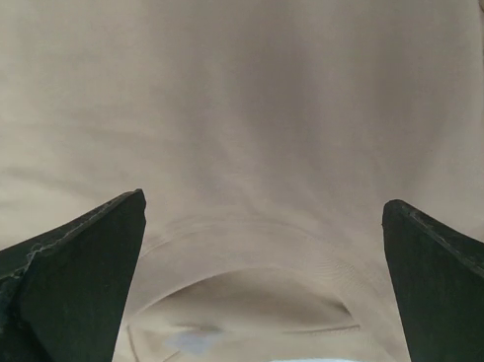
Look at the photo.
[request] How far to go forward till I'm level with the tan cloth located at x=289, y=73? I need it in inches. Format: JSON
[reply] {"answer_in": 2.5}
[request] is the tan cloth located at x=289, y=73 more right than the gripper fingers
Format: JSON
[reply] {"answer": true}
